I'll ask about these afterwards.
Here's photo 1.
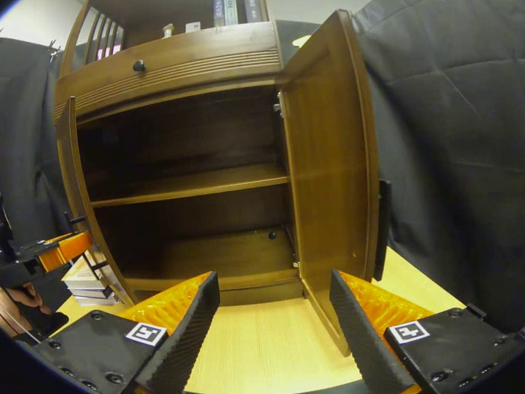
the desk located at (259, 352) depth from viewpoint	391mm.
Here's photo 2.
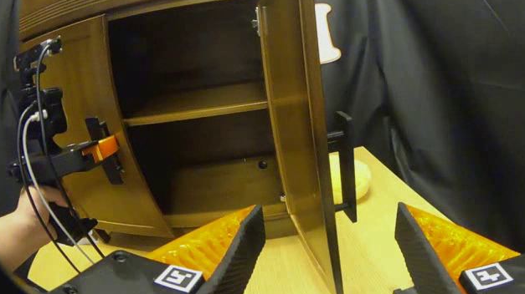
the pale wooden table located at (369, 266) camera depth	473mm.
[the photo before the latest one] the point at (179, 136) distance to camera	697mm.
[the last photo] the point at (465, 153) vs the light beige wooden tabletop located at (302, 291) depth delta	307mm.
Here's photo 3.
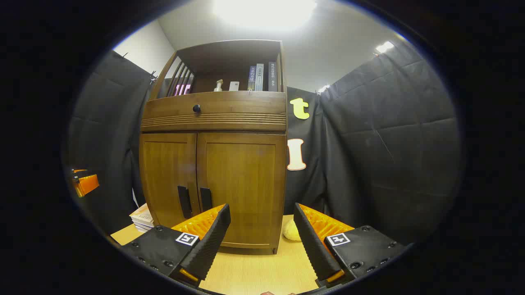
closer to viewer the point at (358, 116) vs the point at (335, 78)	The point at (358, 116).
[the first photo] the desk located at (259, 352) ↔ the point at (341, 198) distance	435mm.
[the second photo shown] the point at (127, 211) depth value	550mm.
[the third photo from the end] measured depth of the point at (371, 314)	88mm.
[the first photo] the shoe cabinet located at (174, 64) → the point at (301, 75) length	271mm.
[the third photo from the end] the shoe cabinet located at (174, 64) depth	346mm.
